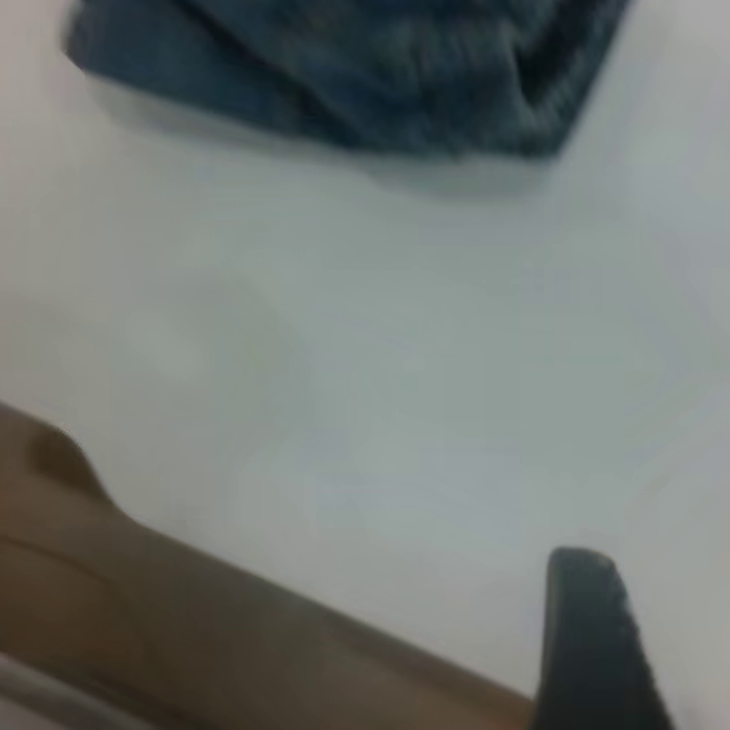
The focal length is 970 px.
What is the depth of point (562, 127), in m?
0.448
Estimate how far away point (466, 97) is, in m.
0.419
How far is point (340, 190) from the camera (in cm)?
46.9
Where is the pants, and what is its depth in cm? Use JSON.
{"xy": [356, 42], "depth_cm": 42.3}
